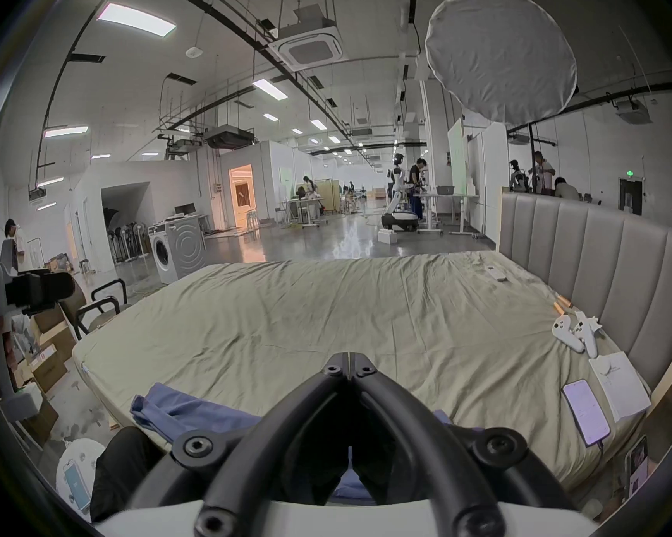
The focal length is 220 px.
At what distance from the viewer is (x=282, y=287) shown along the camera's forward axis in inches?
37.20

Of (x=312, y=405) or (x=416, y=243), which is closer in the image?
(x=312, y=405)

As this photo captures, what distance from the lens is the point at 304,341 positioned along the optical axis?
58.0 cm

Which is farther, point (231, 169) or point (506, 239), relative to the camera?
point (231, 169)

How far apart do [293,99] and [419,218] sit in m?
5.812

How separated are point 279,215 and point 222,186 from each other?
265.4cm

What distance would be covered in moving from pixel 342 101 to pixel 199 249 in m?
7.563

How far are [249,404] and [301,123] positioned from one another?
879.2 centimetres

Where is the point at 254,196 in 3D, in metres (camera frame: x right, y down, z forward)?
(-2.891, -2.504, 7.162)

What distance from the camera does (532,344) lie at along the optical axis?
0.387m

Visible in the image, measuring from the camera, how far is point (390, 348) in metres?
0.513

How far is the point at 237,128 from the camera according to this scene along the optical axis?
229.15 inches

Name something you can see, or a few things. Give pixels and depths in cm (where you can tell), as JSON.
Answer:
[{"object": "shirt", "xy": [186, 409], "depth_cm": 34.3}, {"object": "headboard", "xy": [604, 262]}]

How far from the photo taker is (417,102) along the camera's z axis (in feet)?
18.008

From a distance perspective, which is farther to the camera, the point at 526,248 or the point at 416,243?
the point at 416,243

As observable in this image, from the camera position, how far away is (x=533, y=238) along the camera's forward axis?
0.681m

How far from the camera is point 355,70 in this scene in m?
5.039

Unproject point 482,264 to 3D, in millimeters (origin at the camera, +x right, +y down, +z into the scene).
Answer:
(704, -15, 908)
